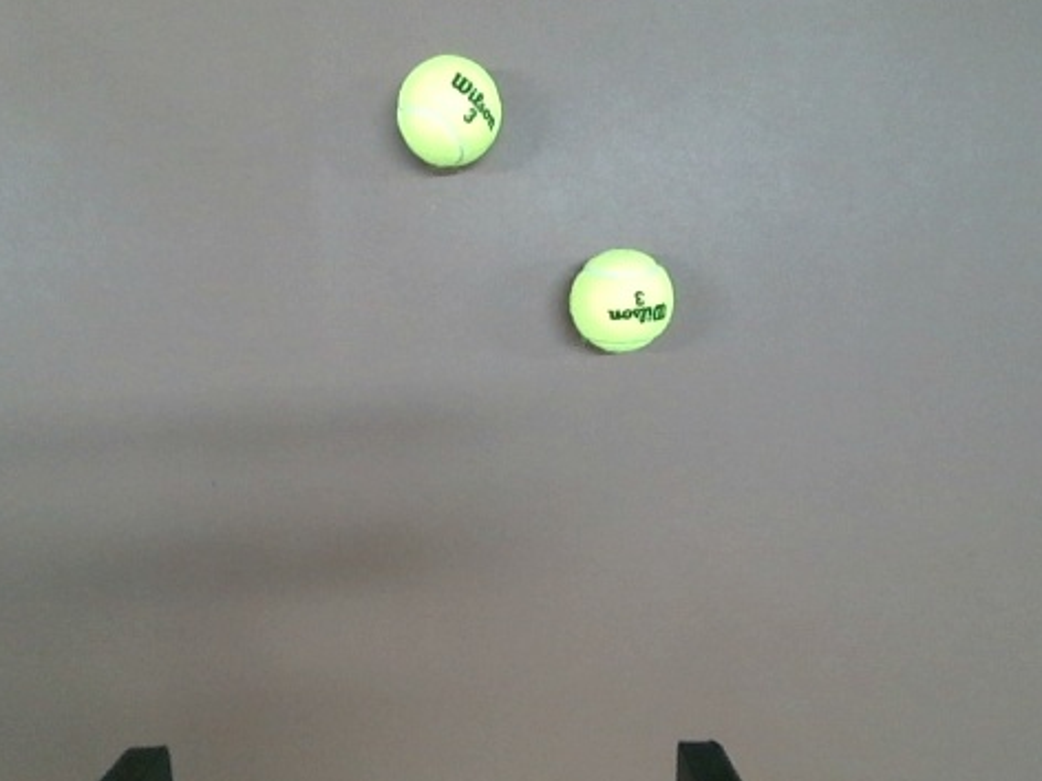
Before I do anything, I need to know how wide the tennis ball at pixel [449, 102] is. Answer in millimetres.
Around 64 mm, I'd say.
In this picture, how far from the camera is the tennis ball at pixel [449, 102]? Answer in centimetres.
It's about 52.9 cm away.
